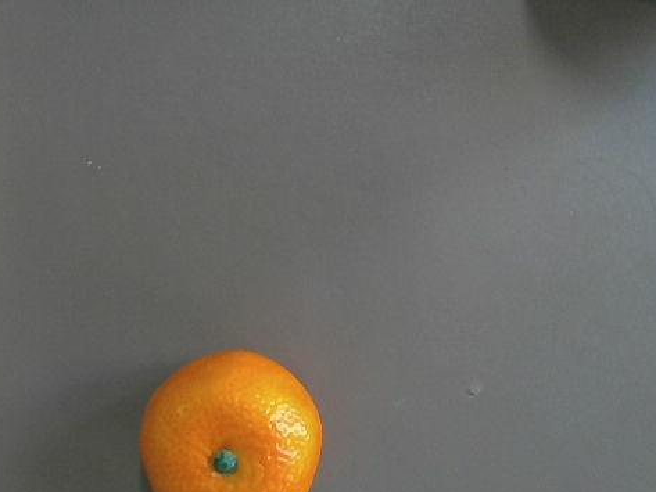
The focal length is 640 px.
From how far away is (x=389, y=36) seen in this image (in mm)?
301

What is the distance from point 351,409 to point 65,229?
0.507 ft

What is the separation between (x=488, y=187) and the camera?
29.9 centimetres

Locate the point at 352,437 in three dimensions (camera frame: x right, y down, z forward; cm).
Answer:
(1.1, 8.7, 28.9)

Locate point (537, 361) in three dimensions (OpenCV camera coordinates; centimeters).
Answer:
(9.5, 5.3, 29.6)

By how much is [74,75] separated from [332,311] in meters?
0.161

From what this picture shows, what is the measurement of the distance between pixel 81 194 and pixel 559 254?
220 millimetres

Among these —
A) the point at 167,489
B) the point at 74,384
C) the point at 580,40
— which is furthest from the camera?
the point at 580,40

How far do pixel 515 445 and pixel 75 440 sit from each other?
20.0 centimetres

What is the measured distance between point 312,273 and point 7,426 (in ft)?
0.510

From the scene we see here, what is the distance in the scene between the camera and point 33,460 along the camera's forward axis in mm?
281

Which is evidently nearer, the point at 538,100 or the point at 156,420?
the point at 156,420

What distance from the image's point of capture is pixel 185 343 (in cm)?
28.8

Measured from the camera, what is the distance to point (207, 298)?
0.290 m

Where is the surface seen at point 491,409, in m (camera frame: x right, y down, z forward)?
(0.074, 0.075, 0.293)

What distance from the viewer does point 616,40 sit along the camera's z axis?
0.306m

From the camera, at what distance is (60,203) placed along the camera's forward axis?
28.9 cm

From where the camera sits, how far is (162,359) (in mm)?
287

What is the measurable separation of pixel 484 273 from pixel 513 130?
0.067m

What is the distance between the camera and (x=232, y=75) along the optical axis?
0.297 metres

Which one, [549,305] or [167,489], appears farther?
[549,305]

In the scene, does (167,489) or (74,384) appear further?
(74,384)

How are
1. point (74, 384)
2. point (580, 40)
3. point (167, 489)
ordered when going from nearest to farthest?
point (167, 489)
point (74, 384)
point (580, 40)
